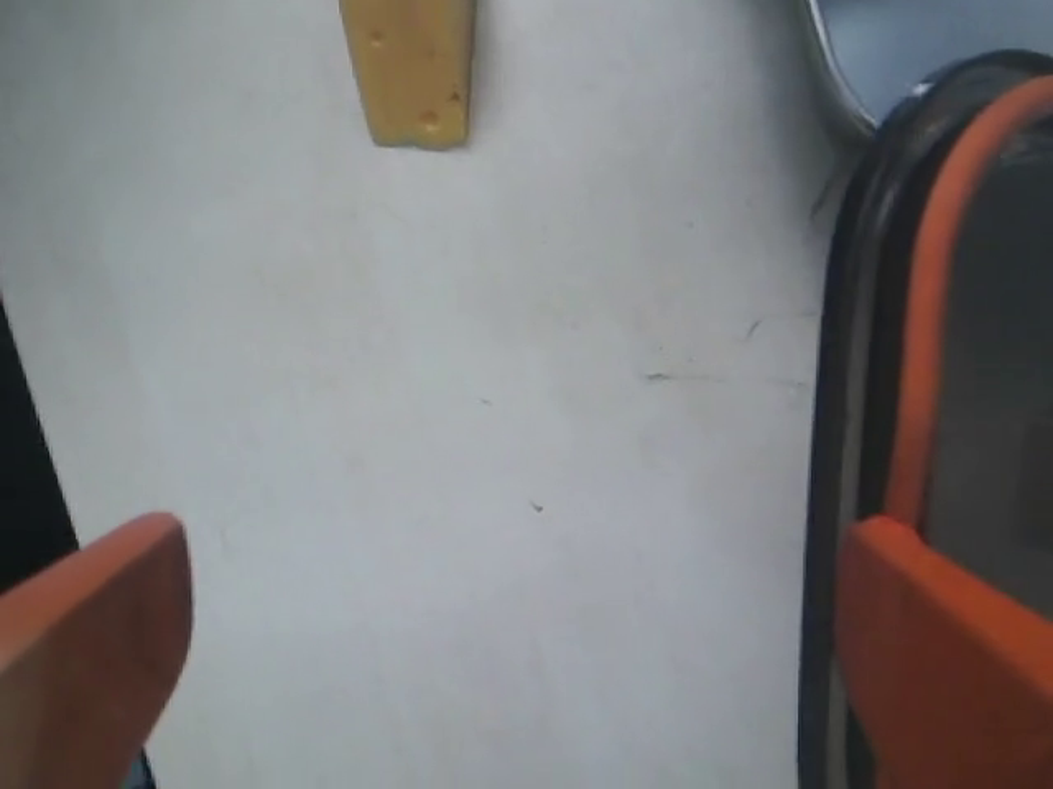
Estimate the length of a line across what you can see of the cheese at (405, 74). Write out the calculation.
True span ≈ 3.6 cm
Endpoints: (354, 74), (471, 74)
Span in pixels = 471 - 354 = 117 px
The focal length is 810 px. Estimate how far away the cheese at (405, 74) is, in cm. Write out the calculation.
Distance = focal length · true span / span in pixels = 810 · 3.6 / 117 = 24.9 cm
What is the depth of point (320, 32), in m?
0.272
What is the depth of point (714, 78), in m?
0.254
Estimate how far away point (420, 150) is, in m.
0.269
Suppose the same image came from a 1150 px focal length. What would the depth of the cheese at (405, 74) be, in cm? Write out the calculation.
Distance = focal length · true span / span in pixels = 1150 · 3.6 / 117 = 35.4 cm
